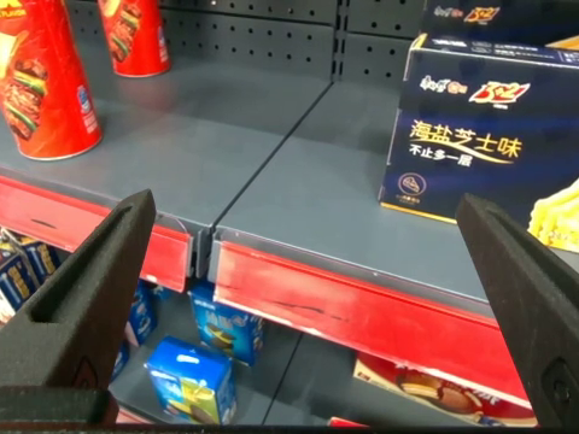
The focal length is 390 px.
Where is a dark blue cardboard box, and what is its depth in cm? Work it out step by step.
Position in the image: (189, 371)
Edge pixels: (147, 368), (236, 398)
Apparent span = sqrt((236 - 147)^2 + (398 - 368)^2) = 94 px
Physical span ≈ 13.3 cm
Distance = focal length * physical span / apparent span = 390 * 13.3 / 94 = 55.2 cm
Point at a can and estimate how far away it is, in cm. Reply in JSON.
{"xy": [18, 29], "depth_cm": 27.3}
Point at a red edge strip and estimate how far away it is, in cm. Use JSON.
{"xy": [415, 332], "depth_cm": 22.0}
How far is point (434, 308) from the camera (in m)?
0.21
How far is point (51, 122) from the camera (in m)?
0.31
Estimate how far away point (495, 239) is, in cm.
10.1
